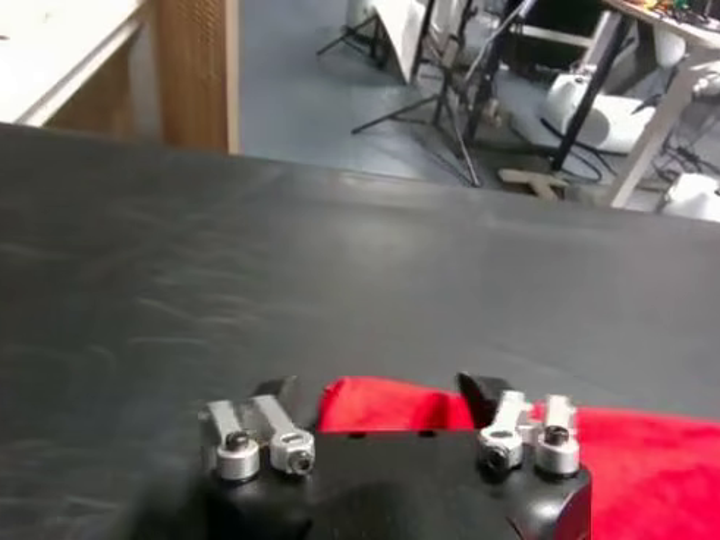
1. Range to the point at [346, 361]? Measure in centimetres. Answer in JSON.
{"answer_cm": 23.8}
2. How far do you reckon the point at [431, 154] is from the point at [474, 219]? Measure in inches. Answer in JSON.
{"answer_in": 76.8}
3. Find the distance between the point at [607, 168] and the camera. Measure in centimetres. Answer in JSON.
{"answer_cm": 246.2}
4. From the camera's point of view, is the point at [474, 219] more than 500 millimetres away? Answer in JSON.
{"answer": false}
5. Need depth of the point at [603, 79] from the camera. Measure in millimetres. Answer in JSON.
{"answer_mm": 2026}
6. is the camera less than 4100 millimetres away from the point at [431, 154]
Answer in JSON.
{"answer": true}
